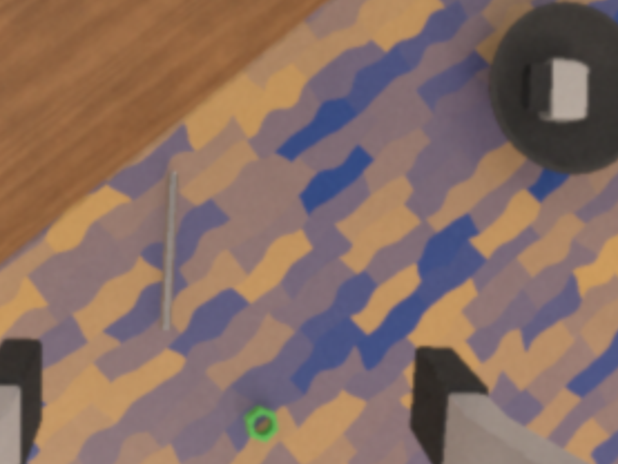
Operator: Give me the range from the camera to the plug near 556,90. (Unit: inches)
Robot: 15
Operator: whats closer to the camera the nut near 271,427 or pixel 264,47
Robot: nut near 271,427
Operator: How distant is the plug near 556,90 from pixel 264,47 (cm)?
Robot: 73
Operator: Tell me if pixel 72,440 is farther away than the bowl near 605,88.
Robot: No.
